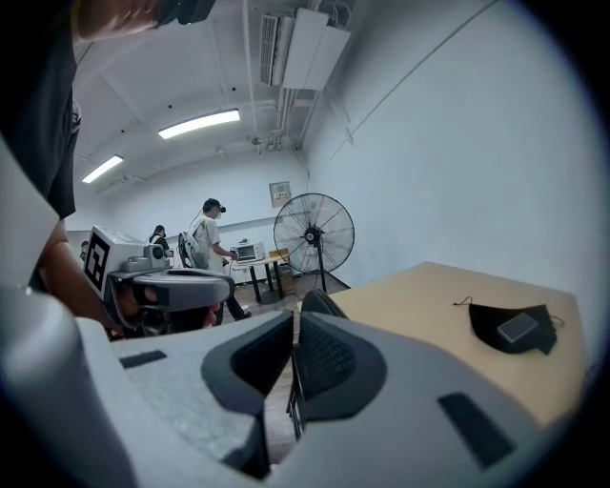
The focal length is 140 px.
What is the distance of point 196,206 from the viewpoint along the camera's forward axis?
2.914 metres

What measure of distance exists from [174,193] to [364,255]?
4.165 m

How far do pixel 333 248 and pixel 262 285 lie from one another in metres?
2.325

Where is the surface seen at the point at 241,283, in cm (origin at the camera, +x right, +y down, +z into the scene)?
(-131.3, 96.3, 332.7)

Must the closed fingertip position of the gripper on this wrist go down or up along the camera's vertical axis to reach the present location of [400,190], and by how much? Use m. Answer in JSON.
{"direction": "up", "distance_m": 0.523}

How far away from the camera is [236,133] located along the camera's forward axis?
8.221ft

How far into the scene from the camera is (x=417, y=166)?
0.823 m

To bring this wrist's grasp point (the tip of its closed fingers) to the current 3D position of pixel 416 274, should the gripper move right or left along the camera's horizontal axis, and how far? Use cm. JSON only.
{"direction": "right", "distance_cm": 78.2}

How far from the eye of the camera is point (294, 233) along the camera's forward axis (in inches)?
56.77

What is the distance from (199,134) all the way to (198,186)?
3.797 ft

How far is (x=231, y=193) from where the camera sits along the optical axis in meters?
3.054

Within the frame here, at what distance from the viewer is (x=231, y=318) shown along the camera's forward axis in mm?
1925

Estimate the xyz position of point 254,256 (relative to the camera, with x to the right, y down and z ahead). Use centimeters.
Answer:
(-63.1, 20.0, 218.5)

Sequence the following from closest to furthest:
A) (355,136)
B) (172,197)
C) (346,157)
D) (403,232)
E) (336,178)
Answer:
1. (403,232)
2. (355,136)
3. (346,157)
4. (336,178)
5. (172,197)

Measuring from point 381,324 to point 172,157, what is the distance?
4252mm

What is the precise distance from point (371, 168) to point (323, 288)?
140.3cm

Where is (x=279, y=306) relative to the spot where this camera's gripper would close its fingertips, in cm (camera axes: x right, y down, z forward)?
(-24.2, 92.6, 204.0)

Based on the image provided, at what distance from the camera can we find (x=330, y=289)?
246.4cm

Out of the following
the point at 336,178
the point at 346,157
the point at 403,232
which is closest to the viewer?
the point at 403,232

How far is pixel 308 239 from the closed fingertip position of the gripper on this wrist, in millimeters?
1245

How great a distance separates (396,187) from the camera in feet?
3.587

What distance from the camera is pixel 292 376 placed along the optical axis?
3.017 ft

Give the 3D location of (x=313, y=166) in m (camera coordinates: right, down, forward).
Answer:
(0.376, -1.678, 2.877)

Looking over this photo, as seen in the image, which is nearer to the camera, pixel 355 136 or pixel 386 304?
pixel 386 304

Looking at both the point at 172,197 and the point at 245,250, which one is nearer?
the point at 245,250

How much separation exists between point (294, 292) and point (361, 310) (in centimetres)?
215.1

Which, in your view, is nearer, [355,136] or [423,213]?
[423,213]
